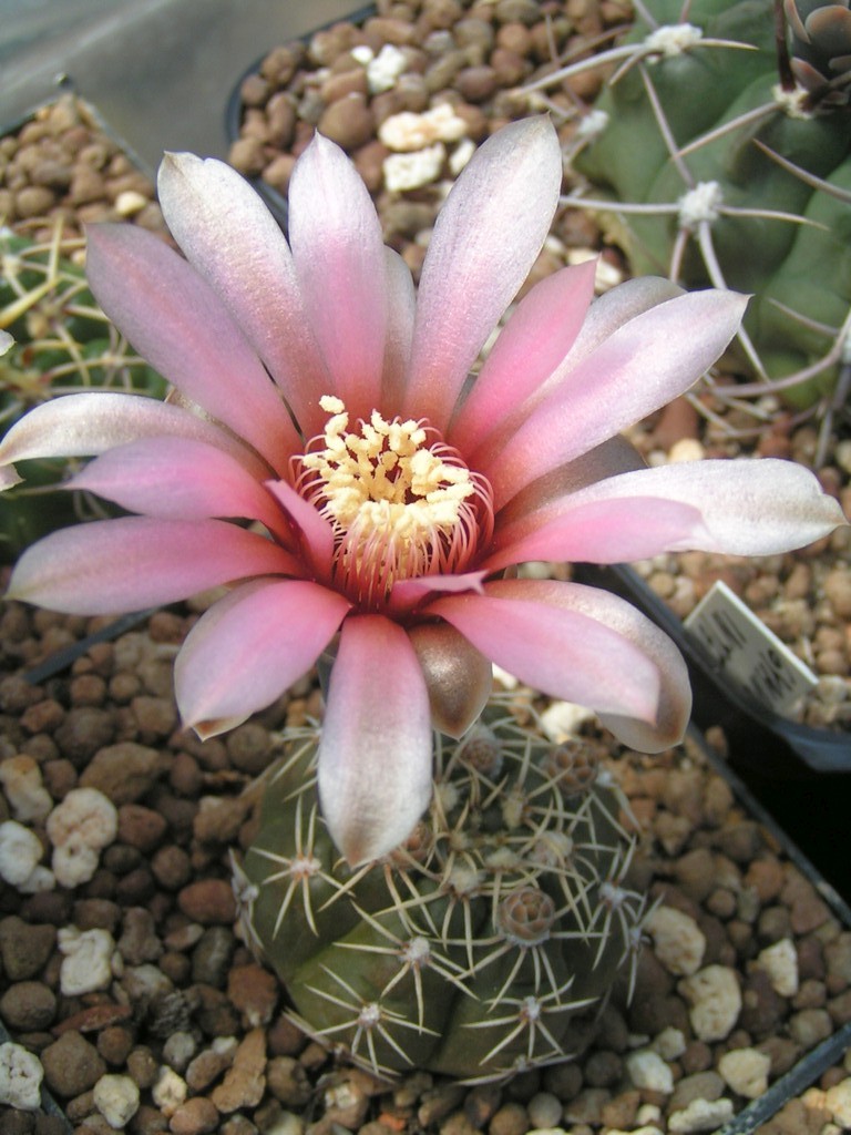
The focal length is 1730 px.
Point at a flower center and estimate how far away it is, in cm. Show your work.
Pixel: (392, 502)
Edges: (320, 436), (463, 565)
Size in pixels = √((463 − 320)² + (565 − 436)²) = 193 px
True size ≈ 1.5 cm
Distance from the camera = focal length × true size / size in pixels = 1730 × 1.5 / 193 = 13.4 cm
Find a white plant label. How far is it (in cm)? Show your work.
Pixel: (749, 650)
Edges: (700, 601), (798, 698)
Size in pixels = √((798 − 700)² + (698 − 601)²) = 138 px
True size ≈ 1.4 cm
Distance from the camera = focal length × true size / size in pixels = 1730 × 1.4 / 138 = 17.6 cm
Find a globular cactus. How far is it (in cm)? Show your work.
Pixel: (452, 908)
Edges: (257, 949), (625, 870)
Size in pixels = √((625 − 257)² + (949 − 870)²) = 376 px
True size ≈ 3.2 cm
Distance from the camera = focal length × true size / size in pixels = 1730 × 3.2 / 376 = 14.7 cm
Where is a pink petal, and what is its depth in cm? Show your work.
Pixel: (480, 258)
Edges: (417, 416), (536, 119)
Size in pixels = √((536 − 417)² + (416 − 119)²) = 320 px
True size ≈ 2.5 cm
Distance from the camera = focal length × true size / size in pixels = 1730 × 2.5 / 320 = 13.5 cm
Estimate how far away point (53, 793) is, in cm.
17.0
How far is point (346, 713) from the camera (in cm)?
11.5
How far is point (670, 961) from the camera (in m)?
0.172
